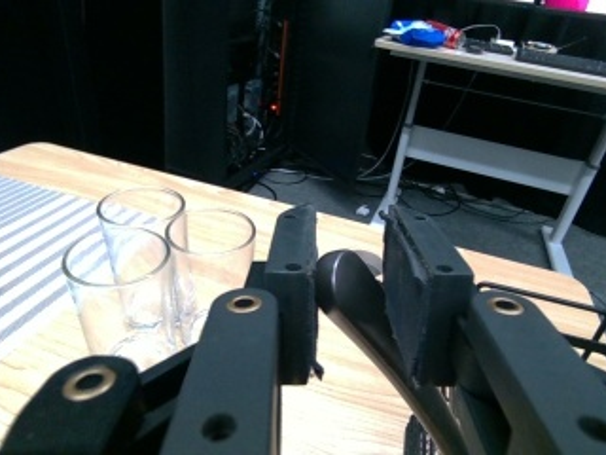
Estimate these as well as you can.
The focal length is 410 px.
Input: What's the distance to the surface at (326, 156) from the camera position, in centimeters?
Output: 187 cm
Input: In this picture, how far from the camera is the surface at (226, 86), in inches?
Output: 59 in
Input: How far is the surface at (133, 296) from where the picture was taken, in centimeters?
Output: 25 cm
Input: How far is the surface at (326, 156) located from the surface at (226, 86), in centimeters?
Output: 57 cm
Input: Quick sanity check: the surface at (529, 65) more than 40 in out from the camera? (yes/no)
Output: yes
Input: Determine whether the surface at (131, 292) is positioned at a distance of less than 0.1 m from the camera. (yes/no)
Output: no
